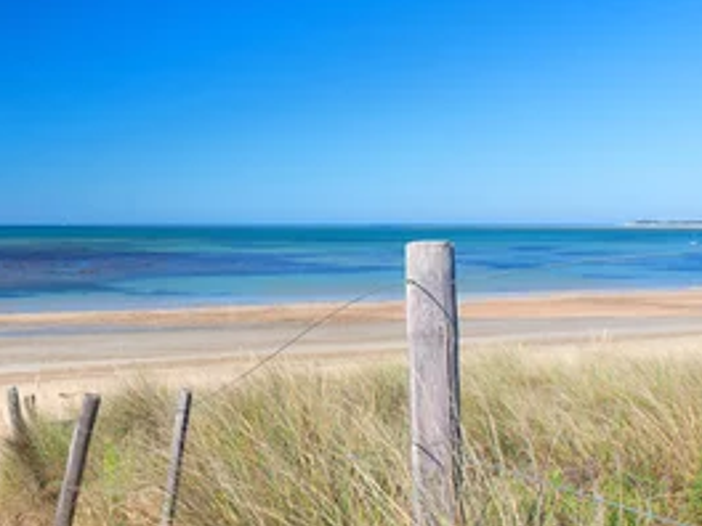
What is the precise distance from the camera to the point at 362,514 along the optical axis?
12.1ft

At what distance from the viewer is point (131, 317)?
25274 mm

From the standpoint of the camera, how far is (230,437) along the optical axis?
529 centimetres

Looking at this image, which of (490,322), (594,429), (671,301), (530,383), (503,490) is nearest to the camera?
(503,490)

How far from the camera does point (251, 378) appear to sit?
721cm

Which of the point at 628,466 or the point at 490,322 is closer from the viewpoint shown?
the point at 628,466

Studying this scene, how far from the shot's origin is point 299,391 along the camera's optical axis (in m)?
6.55

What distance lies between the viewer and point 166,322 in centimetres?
2411

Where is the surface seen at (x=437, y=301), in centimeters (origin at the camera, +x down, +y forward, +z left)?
(15, 350, -30)

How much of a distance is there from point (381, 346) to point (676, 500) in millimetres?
13624

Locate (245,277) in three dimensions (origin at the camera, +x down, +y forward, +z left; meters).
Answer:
(0.74, 44.42, 5.16)

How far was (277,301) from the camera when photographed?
31.5 metres

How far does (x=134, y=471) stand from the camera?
5.40 m

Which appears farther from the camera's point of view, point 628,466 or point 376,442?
point 628,466

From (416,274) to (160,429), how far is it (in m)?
3.73

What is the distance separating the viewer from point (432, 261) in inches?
138

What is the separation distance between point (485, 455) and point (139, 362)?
11238 mm

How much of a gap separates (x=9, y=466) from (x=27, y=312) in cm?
2154

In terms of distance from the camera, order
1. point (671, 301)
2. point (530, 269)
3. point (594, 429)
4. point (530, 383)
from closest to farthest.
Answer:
point (594, 429)
point (530, 383)
point (671, 301)
point (530, 269)

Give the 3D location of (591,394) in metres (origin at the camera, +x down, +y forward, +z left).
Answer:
(1.05, 7.65, -1.84)

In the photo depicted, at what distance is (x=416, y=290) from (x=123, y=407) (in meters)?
4.90

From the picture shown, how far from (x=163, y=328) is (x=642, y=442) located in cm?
1781

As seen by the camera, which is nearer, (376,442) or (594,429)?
(376,442)
